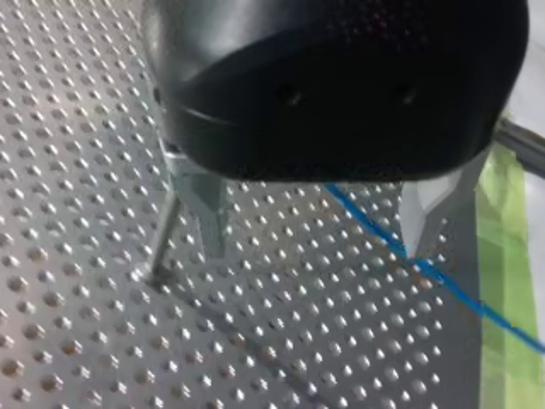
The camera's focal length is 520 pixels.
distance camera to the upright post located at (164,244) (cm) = 28.2
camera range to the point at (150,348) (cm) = 28.1
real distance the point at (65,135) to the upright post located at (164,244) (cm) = 11.8
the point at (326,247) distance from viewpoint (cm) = 36.4
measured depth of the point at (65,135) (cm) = 34.2
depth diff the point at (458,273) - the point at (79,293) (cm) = 10.6
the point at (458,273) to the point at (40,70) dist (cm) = 34.1
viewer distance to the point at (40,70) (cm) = 37.1
